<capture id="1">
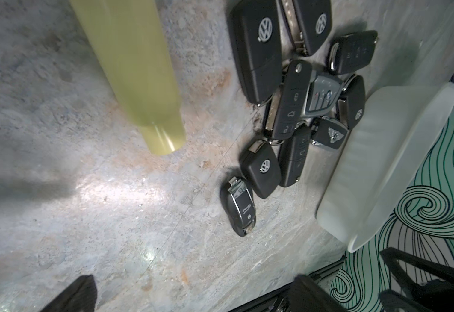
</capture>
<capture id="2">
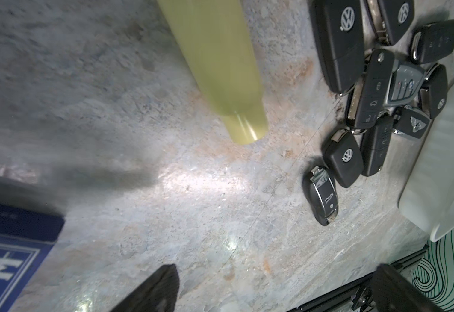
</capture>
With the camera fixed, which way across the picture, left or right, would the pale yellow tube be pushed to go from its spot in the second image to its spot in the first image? Left.
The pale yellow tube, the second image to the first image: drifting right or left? Left.
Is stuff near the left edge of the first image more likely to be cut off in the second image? No.
